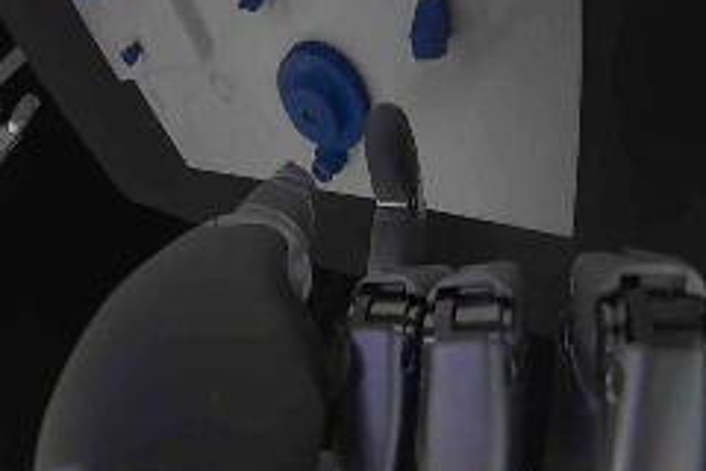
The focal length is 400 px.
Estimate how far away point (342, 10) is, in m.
0.20
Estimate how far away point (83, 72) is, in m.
0.45
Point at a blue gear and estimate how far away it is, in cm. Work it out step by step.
Position in the image: (322, 92)
Edge pixels: (292, 122), (356, 71)
Span in the image = sqrt((356 - 292)^2 + (122 - 71)^2) = 82 px
True span ≈ 4.9 cm
Depth = focal length * true span / span in the image = 400 * 4.9 / 82 = 23.9 cm
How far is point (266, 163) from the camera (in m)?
0.34
